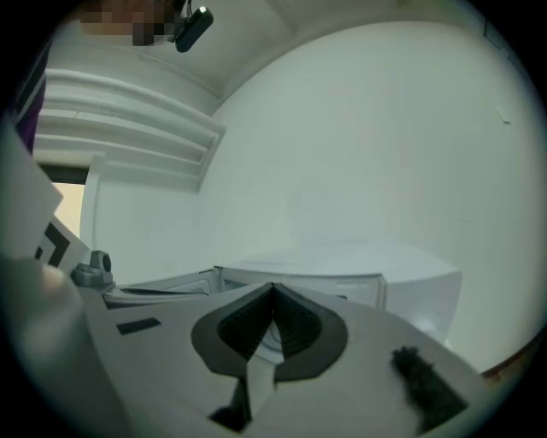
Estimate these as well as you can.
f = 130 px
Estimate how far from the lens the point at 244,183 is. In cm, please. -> 77.3 cm.
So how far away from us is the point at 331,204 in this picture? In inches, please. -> 18.8 in.
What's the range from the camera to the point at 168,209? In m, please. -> 0.947 m.
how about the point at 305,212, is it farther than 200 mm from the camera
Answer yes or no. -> Yes.
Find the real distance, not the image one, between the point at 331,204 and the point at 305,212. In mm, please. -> 112 mm.
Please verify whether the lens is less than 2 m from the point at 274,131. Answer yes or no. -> Yes.
